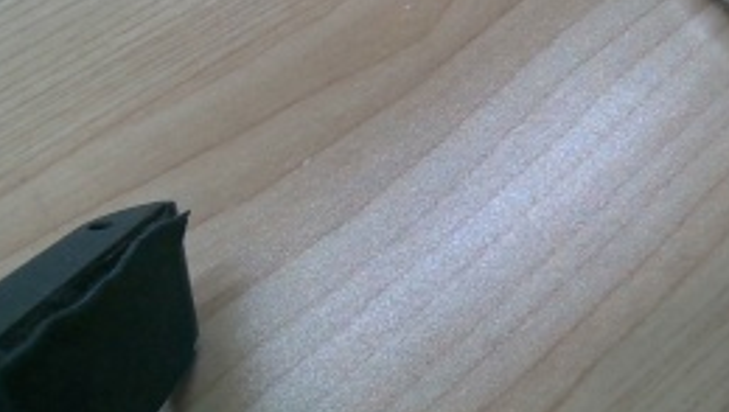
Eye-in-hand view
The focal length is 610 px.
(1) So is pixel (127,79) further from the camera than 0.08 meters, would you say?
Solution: yes
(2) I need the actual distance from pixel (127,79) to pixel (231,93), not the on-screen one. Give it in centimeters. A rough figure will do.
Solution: 2 centimeters
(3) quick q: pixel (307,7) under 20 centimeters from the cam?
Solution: yes
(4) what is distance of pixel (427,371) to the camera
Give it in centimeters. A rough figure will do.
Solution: 9 centimeters
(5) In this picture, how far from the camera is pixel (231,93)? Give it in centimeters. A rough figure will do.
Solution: 12 centimeters
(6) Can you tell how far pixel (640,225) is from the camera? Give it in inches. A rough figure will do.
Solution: 4 inches
